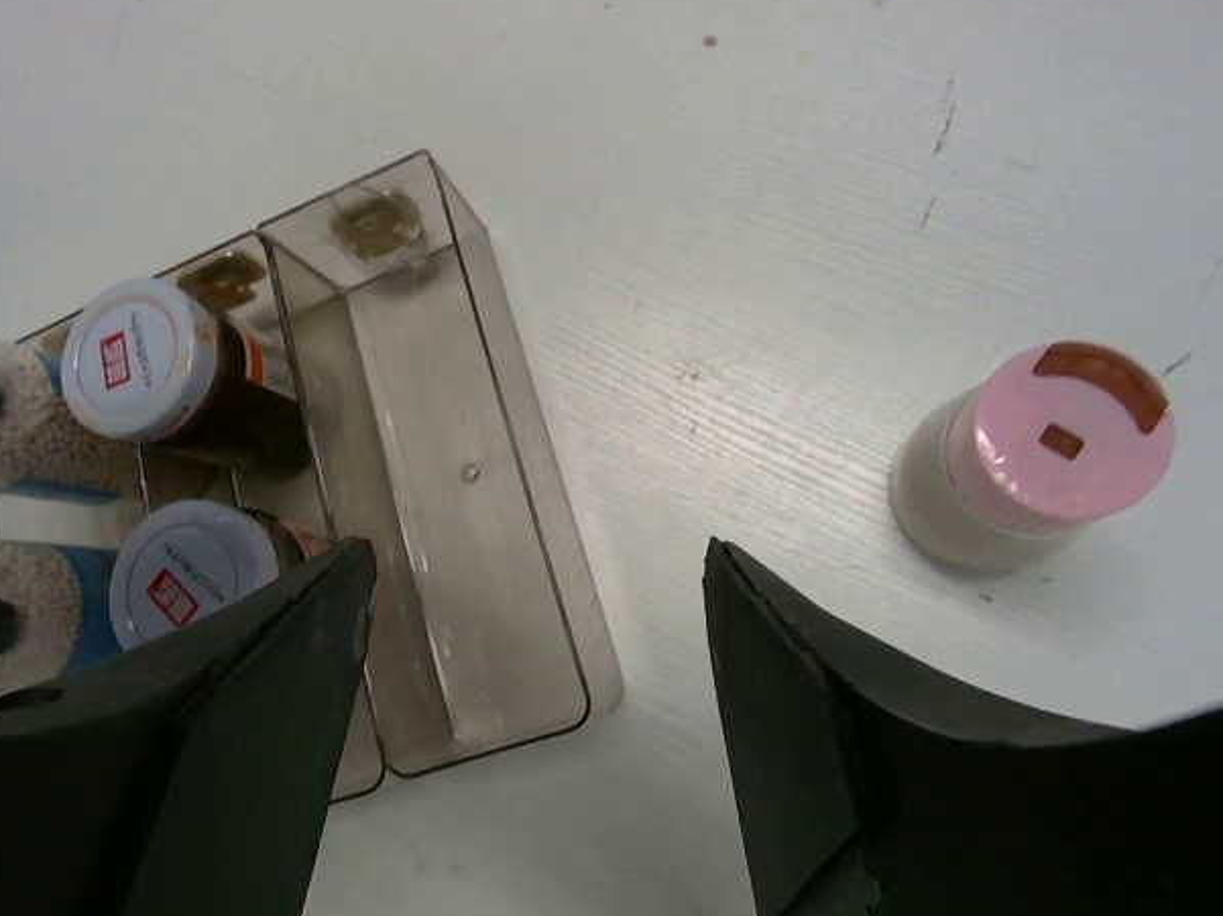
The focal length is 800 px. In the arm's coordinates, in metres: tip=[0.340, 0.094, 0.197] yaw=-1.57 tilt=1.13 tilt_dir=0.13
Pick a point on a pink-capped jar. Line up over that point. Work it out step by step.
Pink-capped jar: pixel (1049, 448)
Spot straight below the gripper: (672, 608)
Error right in the image ≈ 0.111 m
Error up in the image ≈ 0.034 m
Image right, in the arm's axes = (cos(yaw), sin(yaw)) = (cos(-1.57), sin(-1.57)) = (0.001, -1.000)
Image up, in the arm's axes = (-sin(yaw), cos(yaw)) = (1.000, 0.001)
Move = error right × image right + error up × image up = 0.111 × (0.001, -1.000) + 0.034 × (1.000, 0.001) = (0.034, -0.111) m
Goal = tip + move = (0.340, 0.094) + (0.034, -0.111) = (0.374, -0.017) m
Distance to move = √(0.034² + (-0.111)²) = 0.116 m
Lined up to begin with (within 0.02 m)? 0.116 ≥ 0.02, so no
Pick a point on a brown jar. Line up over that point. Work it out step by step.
Brown jar: pixel (157, 371)
Spot straight below the gripper: (672, 608)
Error right in the image ≈ -0.171 m
Error up in the image ≈ 0.080 m
Image right, in the arm's axes = (cos(yaw), sin(yaw)) = (cos(-1.57), sin(-1.57)) = (0.001, -1.000)
Image up, in the arm's axes = (-sin(yaw), cos(yaw)) = (1.000, 0.001)
Move = error right × image right + error up × image up = -0.171 × (0.001, -1.000) + 0.080 × (1.000, 0.001) = (0.080, 0.171) m
Goal = tip + move = (0.340, 0.094) + (0.080, 0.171) = (0.420, 0.265) m
Distance to move = √(0.080² + 0.171²) = 0.189 m
Lined up to begin with (within 0.02 m)? 0.189 ≥ 0.02, so no
